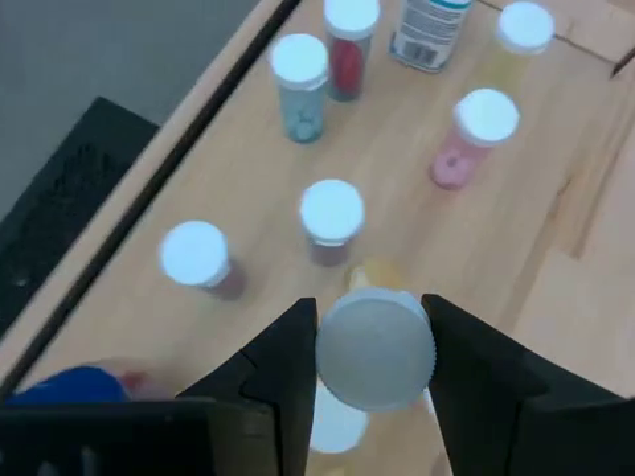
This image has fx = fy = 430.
The white cap @ 375,351 appears at a camera distance of 90 mm.
The point at 437,54 appears at a camera distance of 247 mm.
The point at 412,429 appears at a camera distance of 209 mm.
